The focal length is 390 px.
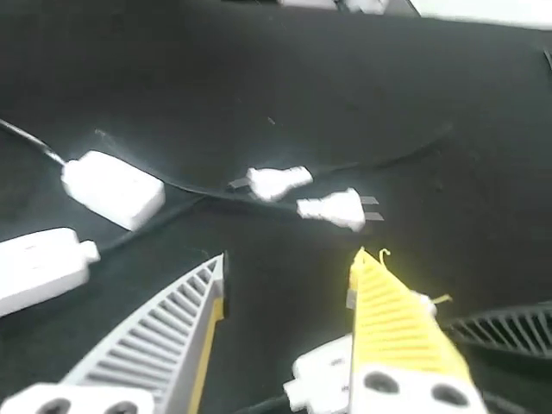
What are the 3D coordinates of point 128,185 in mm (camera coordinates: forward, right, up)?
(219, -77, 9)

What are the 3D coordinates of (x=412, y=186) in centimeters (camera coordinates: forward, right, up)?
(27.3, 10.2, 1.0)

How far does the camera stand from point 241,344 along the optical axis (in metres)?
0.196

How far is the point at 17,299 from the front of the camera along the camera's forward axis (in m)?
0.180

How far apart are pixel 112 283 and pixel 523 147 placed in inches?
12.41

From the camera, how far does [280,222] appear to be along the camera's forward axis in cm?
24.0

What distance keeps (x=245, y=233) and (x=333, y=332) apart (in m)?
0.074

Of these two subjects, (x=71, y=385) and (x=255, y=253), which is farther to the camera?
(x=255, y=253)

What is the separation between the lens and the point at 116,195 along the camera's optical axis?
0.706 feet

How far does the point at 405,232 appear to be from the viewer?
25.0 cm

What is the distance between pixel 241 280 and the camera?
216 mm

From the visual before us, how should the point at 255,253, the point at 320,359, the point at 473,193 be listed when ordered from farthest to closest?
the point at 473,193 → the point at 255,253 → the point at 320,359

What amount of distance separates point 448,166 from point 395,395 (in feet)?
0.822

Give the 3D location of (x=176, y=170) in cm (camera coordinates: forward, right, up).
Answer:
(25.2, -5.7, 1.9)

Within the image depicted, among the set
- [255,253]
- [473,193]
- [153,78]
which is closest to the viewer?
[255,253]

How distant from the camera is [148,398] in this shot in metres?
0.072

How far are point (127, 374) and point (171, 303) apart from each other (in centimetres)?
2.5

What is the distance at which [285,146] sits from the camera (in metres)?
0.278

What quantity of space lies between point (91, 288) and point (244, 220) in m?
0.090

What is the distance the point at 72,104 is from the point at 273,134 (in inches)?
5.55

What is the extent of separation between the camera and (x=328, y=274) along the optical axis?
8.87 inches
